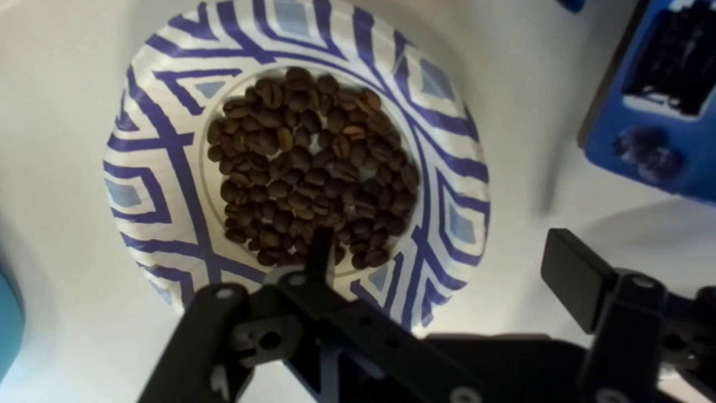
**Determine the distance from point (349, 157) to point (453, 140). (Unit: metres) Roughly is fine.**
It's about 0.05 metres.

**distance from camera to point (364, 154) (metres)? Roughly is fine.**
Close to 0.17 metres.

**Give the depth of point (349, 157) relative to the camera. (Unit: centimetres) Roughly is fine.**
Somewhere near 17 centimetres.

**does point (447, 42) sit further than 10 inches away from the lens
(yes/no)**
No

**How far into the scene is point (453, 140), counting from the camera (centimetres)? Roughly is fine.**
13 centimetres from the camera.

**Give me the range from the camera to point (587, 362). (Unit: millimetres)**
Point (587, 362) sits about 78 millimetres away.

